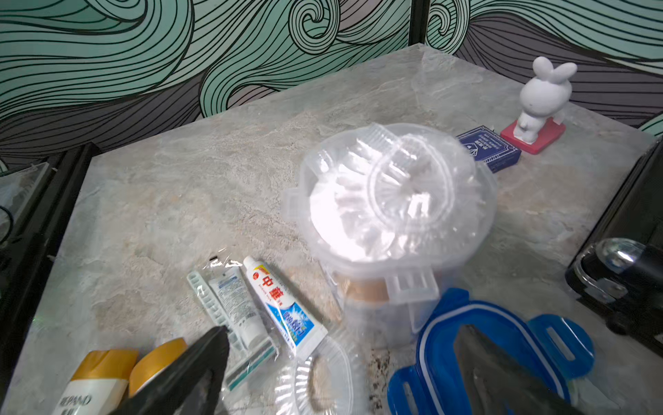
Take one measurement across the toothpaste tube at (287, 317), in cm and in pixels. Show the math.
Physical size ≈ 9.0 cm
Edge pixels: (246, 272), (315, 347)
Size in the image = √((315 - 246)² + (347 - 272)²) = 102 px
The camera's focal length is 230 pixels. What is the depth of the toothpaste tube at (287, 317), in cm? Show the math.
Depth = focal length × physical size / size in the image = 230 × 9.0 / 102 = 20.3 cm
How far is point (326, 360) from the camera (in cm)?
17.9
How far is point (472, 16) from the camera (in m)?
0.447
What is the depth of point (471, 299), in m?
0.198
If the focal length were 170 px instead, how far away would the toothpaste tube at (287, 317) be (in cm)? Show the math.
Depth = focal length × physical size / size in the image = 170 × 9.0 / 102 = 15.0 cm
